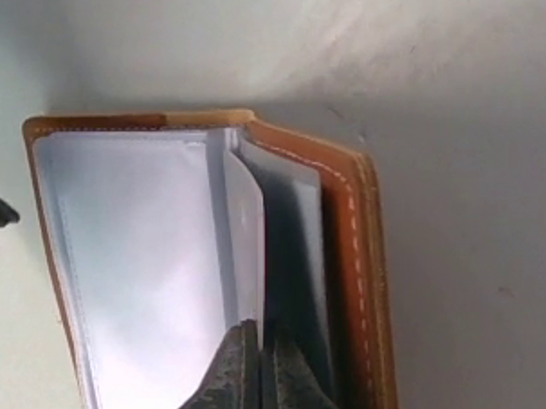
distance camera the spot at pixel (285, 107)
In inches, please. Somewhere near 7 in.
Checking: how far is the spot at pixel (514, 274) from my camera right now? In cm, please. I'd estimate 14 cm.
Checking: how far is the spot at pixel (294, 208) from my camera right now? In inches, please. Roughly 5 in from the viewpoint.
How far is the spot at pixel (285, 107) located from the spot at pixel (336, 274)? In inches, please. Straight line: 2 in.
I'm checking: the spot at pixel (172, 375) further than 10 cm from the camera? yes
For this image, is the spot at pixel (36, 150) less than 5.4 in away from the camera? no
